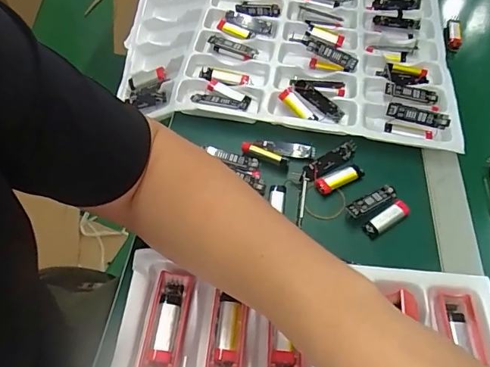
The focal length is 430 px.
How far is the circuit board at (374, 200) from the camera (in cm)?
44.0
